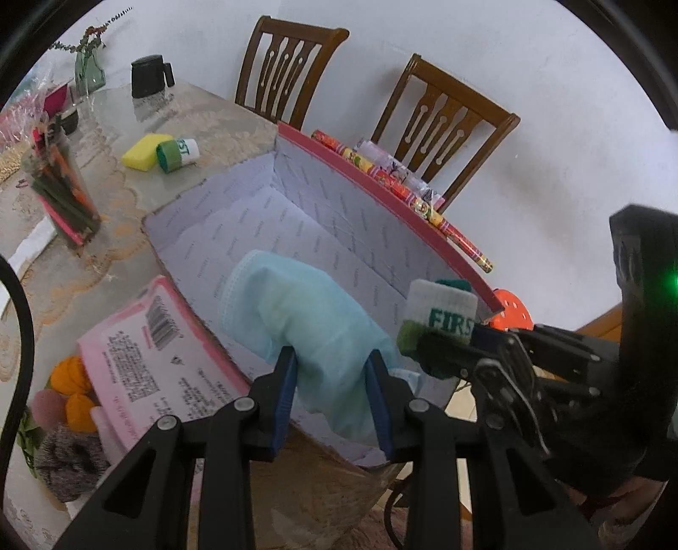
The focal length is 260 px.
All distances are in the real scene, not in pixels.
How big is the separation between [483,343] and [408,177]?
2.564 feet

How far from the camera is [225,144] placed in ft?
1.085

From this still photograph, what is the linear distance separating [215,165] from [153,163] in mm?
96

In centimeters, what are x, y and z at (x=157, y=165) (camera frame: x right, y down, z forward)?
(-24.2, -17.5, 27.9)

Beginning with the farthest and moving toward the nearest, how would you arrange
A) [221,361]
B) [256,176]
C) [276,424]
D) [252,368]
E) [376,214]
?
[256,176], [376,214], [252,368], [221,361], [276,424]

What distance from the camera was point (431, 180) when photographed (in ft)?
2.669

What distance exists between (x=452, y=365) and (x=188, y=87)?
0.747 m

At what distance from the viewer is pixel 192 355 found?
14.2cm

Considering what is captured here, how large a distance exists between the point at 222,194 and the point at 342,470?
0.936 ft

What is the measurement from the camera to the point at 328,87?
89.8cm

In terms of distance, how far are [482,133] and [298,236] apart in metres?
0.784

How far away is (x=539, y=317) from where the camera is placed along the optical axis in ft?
3.028

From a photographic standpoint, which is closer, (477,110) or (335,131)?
(477,110)

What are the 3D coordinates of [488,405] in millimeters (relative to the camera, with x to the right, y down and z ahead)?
(64, 46, 81)

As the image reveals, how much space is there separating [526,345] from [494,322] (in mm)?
729

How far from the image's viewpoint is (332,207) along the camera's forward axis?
0.258 meters

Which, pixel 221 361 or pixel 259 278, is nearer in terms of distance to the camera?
pixel 259 278

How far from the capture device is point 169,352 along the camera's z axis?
0.140m

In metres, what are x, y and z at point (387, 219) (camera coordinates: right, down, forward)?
(0.051, -0.060, 0.217)

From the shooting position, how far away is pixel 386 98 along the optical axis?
31.87 inches

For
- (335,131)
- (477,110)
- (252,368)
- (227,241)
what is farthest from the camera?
(335,131)

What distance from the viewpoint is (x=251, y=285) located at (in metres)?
0.126

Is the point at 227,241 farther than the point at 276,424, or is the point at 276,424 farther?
the point at 227,241
